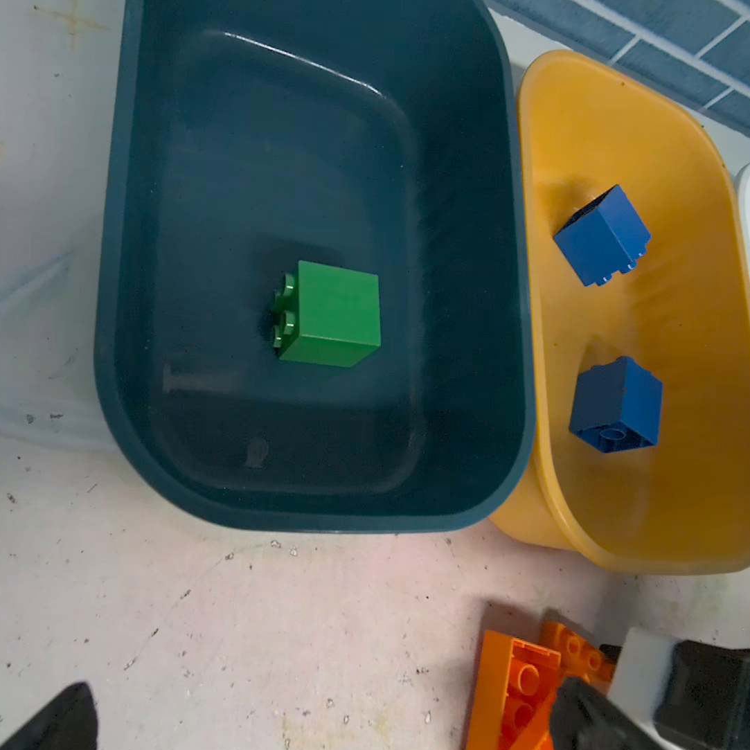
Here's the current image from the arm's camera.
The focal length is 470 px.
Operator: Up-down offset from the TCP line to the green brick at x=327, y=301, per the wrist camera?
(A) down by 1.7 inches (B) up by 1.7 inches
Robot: B
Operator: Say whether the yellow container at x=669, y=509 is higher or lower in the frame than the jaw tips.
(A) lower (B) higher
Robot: B
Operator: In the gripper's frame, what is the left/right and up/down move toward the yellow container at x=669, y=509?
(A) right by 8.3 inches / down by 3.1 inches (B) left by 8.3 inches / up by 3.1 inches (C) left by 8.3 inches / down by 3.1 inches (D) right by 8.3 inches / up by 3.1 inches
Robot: A
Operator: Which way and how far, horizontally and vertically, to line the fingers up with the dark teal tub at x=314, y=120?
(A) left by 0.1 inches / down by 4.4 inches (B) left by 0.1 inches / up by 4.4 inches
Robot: B
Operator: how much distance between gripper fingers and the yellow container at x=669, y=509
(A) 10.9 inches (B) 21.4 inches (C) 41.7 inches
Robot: A
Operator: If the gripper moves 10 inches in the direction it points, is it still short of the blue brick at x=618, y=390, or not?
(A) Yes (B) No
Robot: B
